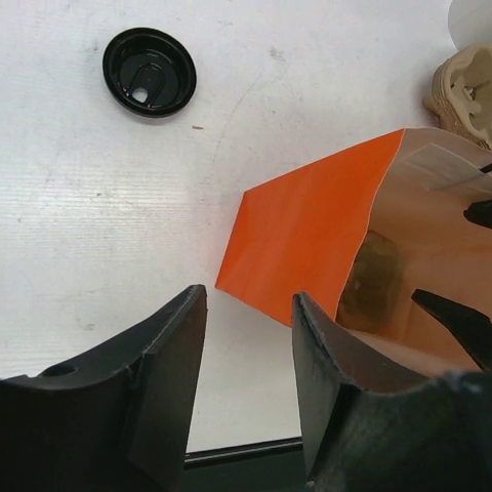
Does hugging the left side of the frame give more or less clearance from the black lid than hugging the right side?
Less
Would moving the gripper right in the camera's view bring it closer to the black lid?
No
